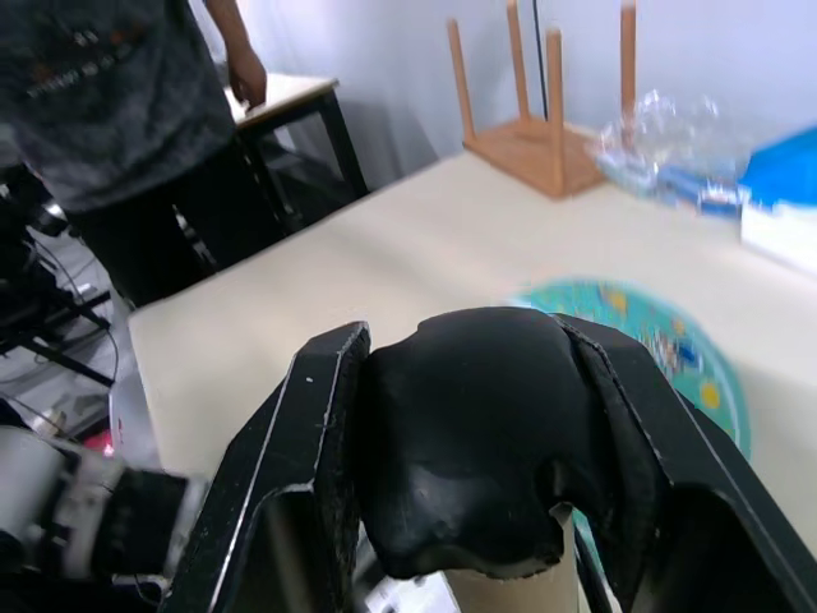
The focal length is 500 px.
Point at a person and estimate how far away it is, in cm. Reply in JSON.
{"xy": [114, 114], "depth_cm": 81.3}
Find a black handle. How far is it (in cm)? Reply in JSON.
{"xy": [466, 433], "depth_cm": 6.8}
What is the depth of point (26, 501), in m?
0.270
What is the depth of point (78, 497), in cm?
28.6
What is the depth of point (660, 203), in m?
0.611
